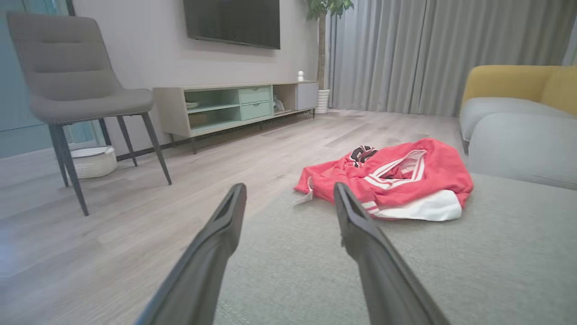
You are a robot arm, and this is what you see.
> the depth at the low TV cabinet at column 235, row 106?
About 2.0 m
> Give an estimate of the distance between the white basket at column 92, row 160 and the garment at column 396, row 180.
About 1.7 m
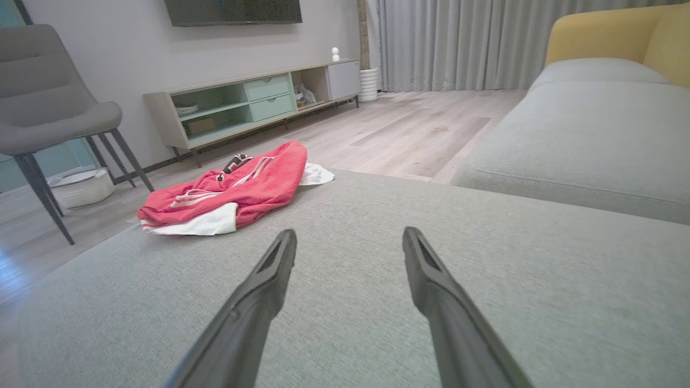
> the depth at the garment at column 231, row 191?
About 0.4 m
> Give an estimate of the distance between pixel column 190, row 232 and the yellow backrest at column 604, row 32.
About 2.8 m
